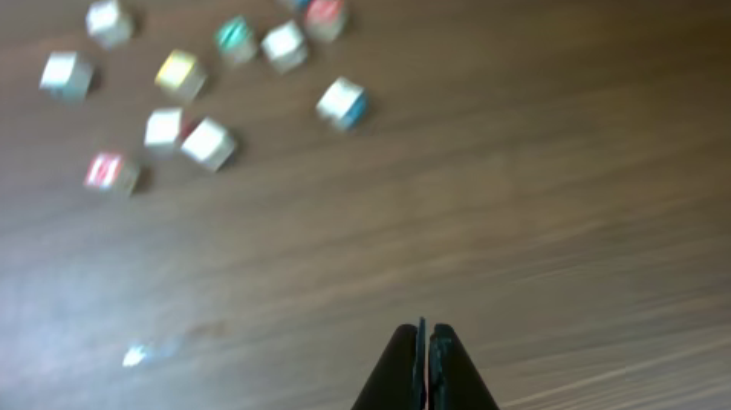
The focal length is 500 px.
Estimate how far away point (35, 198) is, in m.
0.49
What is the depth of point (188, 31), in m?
0.57
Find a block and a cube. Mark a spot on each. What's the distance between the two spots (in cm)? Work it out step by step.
Block: pixel (109, 16), depth ≈ 54.3 cm
Cube: pixel (68, 74), depth ≈ 51.4 cm
Difference in the image plane ≈ 7.4 cm
Depth difference = 54.3 - 51.4 = 2.9 cm
Distance = √(difference in the image plane² + depth difference²) = √(7.4² + 2.9²) = 7.9 cm
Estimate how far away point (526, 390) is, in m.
0.42
